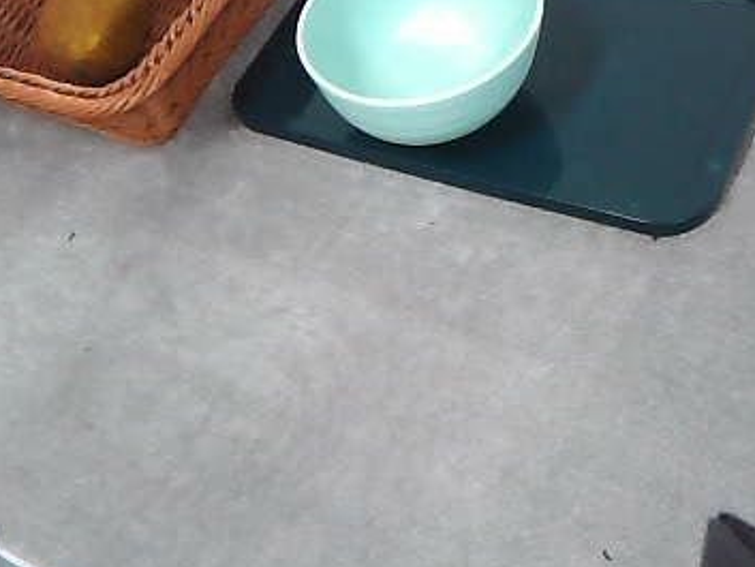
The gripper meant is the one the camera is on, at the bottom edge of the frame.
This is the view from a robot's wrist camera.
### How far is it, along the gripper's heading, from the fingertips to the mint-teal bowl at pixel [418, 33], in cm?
around 43.0 cm

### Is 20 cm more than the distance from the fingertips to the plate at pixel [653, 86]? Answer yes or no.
no

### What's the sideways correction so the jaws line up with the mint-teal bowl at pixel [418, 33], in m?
right: 0.037 m

